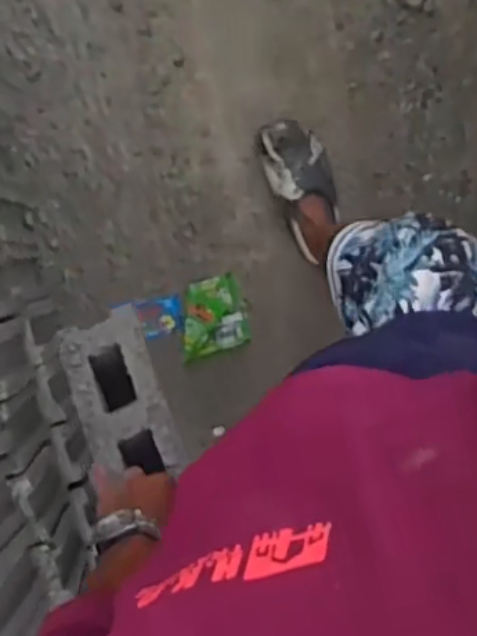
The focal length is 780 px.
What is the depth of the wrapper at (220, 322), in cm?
142.4
